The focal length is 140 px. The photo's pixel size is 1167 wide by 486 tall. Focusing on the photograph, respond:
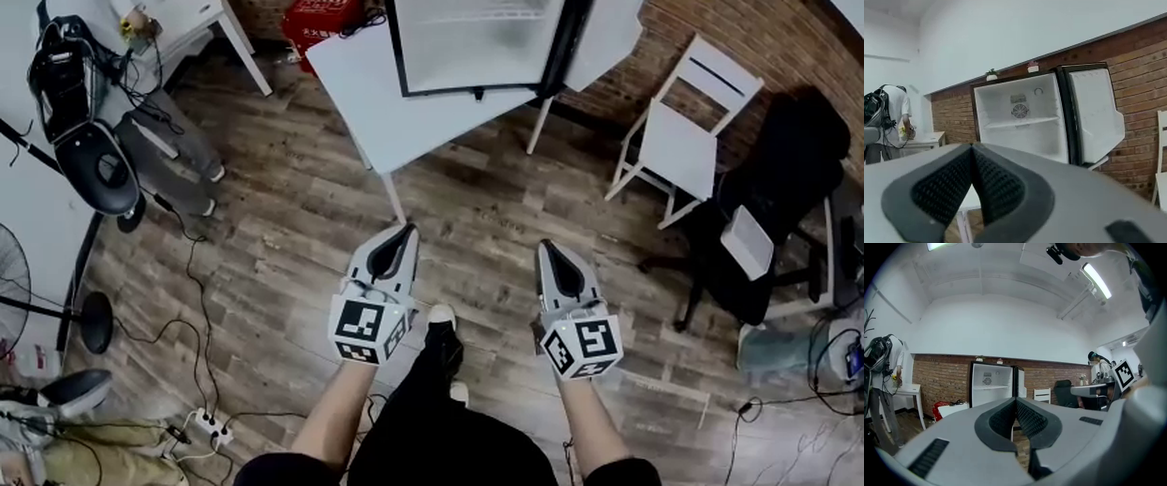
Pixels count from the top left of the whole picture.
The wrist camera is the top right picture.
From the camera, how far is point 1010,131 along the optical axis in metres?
0.87

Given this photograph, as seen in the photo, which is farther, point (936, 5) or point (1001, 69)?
point (936, 5)

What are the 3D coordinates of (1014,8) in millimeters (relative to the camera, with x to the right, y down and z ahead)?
(56, -1017, 1064)

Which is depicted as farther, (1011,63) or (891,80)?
(891,80)

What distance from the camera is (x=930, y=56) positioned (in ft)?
6.18

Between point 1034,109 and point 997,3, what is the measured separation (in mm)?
1172

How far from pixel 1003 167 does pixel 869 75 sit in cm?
276.8

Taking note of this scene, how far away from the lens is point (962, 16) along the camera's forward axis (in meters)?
1.38

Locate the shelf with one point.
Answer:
(1029, 121)

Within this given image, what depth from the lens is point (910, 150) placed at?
4.896ft

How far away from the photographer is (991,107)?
2.801 ft

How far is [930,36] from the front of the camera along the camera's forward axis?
181.6cm

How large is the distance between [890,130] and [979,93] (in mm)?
1062

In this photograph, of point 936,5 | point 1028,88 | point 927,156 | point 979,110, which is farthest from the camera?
point 936,5

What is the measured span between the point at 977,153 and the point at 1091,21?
1.16m

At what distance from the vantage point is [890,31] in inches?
62.22

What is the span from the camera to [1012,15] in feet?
3.58

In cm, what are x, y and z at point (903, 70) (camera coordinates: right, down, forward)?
(-200.7, -82.2, 192.4)
